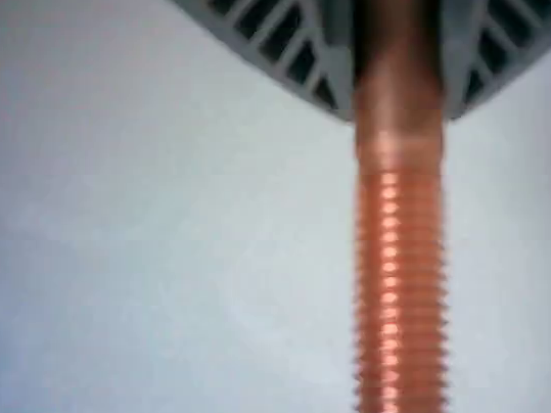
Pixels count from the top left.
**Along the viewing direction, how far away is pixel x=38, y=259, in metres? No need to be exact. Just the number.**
0.19

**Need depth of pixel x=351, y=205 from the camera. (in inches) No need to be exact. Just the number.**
8

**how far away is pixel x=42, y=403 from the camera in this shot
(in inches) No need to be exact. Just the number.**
9

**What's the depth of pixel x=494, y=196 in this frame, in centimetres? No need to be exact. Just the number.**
21

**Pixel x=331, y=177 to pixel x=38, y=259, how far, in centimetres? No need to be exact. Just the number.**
12

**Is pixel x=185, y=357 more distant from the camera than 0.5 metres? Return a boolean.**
False

